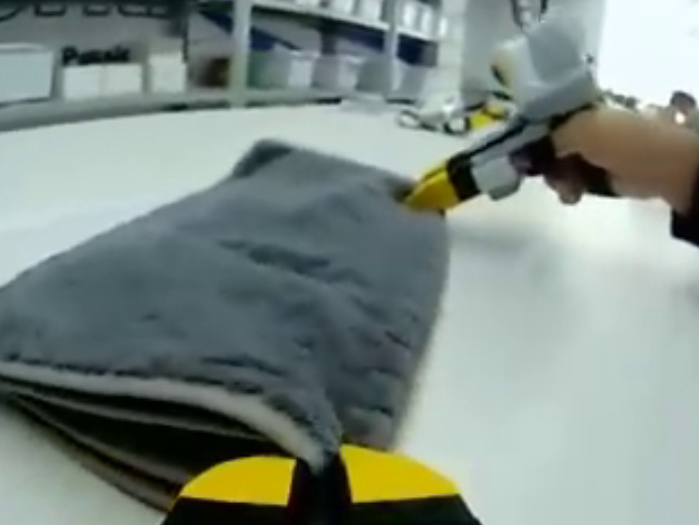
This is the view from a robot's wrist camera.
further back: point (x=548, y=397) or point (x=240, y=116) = Point (x=240, y=116)
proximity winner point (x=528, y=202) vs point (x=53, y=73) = Point (x=528, y=202)
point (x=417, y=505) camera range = 84 mm
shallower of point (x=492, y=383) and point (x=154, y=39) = Point (x=492, y=383)
